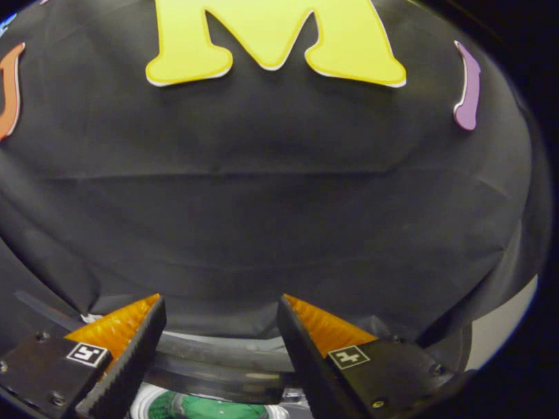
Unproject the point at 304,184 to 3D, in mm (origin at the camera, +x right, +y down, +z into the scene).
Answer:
(46, -52, 400)

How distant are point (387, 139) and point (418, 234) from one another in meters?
0.318

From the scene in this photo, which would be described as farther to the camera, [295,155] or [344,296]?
[344,296]

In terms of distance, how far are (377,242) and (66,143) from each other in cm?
73.8

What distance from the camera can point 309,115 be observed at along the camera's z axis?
31.8 centimetres

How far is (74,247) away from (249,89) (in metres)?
0.690

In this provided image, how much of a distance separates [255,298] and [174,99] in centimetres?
57.0

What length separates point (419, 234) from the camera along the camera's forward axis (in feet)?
1.687

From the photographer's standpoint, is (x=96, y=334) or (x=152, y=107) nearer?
(x=96, y=334)

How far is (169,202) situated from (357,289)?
550 millimetres

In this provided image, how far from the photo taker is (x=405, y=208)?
46.3cm

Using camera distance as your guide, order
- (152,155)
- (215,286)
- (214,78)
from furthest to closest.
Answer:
1. (215,286)
2. (152,155)
3. (214,78)

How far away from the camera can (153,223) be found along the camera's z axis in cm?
42.8

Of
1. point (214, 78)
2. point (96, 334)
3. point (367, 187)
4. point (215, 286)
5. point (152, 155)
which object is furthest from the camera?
point (215, 286)

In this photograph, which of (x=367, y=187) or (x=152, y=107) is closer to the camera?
(x=152, y=107)

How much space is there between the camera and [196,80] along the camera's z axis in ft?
0.854

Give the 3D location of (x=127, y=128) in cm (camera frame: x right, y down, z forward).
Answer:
(-24.2, -16.4, 29.2)

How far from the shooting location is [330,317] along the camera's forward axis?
4.63 inches

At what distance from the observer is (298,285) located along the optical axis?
1.831 feet

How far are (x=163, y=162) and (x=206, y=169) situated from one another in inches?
3.06

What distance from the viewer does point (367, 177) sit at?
0.402m

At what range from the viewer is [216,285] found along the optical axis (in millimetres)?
547

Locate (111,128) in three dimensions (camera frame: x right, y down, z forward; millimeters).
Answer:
(-275, -171, 286)
